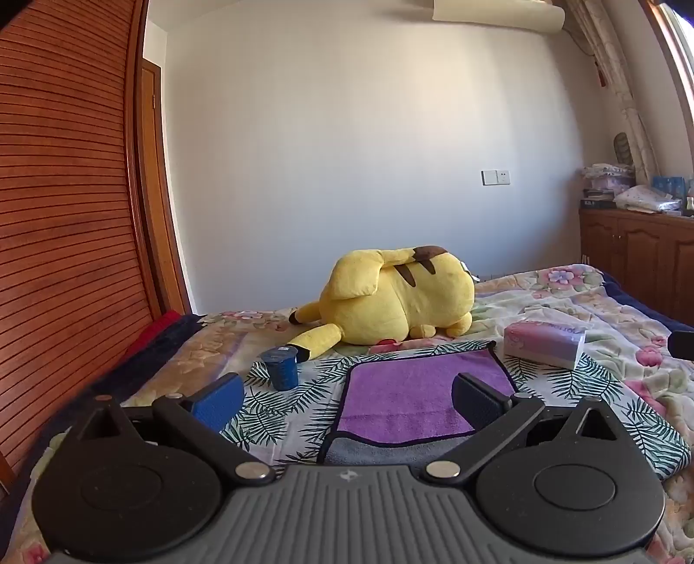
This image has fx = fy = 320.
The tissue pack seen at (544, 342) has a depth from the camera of 511mm.
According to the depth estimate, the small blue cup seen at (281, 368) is 561mm from the camera.
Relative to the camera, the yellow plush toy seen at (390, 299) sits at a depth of 759mm.
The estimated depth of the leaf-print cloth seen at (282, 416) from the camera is 496mm.
